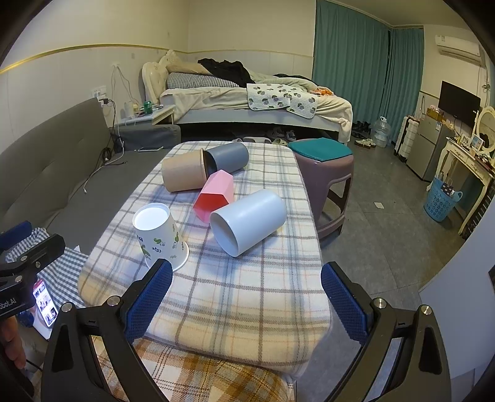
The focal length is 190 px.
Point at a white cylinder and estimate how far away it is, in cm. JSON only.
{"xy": [239, 225], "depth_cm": 24.0}
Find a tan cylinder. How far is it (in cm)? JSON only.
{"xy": [182, 172], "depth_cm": 35.0}
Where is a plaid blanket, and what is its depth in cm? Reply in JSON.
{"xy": [256, 307], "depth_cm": 21.4}
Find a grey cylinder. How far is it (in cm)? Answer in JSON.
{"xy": [231, 156], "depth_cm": 41.8}
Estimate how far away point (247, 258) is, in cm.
27.3
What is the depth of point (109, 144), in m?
0.969
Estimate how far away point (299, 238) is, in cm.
30.4
